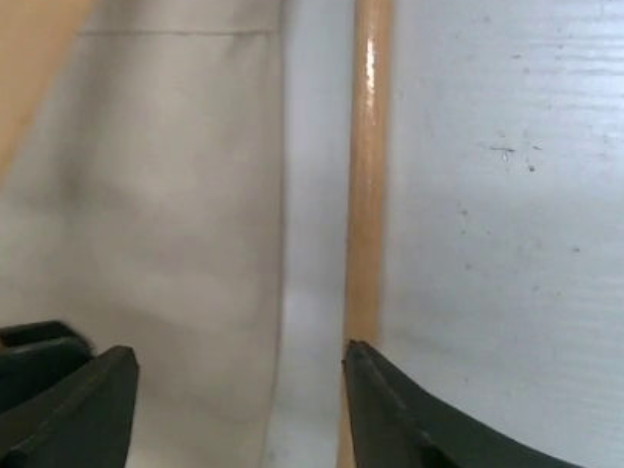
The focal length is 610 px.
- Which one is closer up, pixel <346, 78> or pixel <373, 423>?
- Pixel <373, 423>.
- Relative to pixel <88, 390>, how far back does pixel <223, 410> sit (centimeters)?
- 10.6 cm.
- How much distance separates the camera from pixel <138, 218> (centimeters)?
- 21.6 cm.
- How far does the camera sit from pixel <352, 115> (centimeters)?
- 19.4 cm.
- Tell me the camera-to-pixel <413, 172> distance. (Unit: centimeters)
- 18.9 cm.
